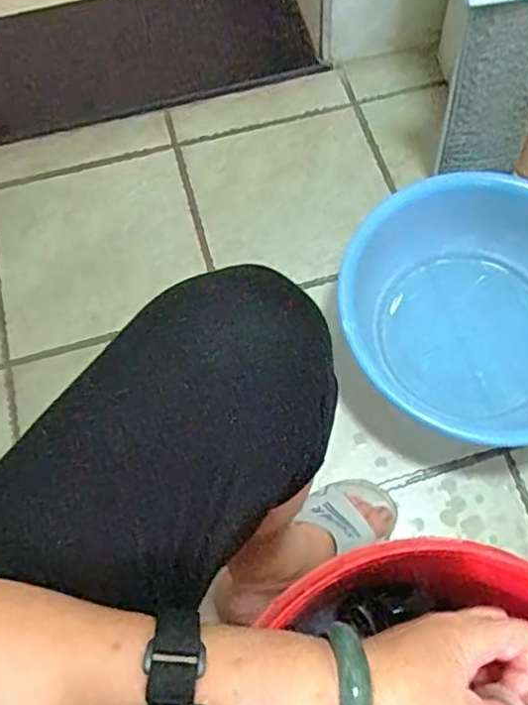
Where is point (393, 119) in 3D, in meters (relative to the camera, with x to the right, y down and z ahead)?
(0.213, -0.381, 1.011)

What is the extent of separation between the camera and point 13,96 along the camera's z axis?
120.2cm

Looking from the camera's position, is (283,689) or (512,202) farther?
(512,202)

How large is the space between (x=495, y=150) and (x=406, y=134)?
0.527ft

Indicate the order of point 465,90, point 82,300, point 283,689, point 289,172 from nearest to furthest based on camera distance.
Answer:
point 283,689
point 465,90
point 82,300
point 289,172

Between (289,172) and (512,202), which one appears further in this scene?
(289,172)

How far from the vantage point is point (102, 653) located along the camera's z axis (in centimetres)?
29.3

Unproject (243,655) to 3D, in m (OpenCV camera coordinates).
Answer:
(-0.009, 0.143, 0.302)

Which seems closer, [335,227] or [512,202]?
[512,202]

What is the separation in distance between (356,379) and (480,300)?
0.758ft

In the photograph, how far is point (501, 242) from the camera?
0.869 meters

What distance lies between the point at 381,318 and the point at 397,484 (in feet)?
0.731

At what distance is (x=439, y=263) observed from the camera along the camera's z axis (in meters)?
0.903

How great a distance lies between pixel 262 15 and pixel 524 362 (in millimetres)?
706

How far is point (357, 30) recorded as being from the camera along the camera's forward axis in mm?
1012

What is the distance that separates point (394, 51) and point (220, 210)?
0.425 metres

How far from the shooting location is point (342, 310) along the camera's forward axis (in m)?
0.741

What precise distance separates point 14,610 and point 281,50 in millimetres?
976

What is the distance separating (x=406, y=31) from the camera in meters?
1.024

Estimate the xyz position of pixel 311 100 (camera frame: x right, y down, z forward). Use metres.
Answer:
(0.083, -0.437, 1.079)

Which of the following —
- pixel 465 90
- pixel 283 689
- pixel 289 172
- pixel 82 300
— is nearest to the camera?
pixel 283 689

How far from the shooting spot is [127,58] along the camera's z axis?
3.544ft

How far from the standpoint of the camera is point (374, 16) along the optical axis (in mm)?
1000
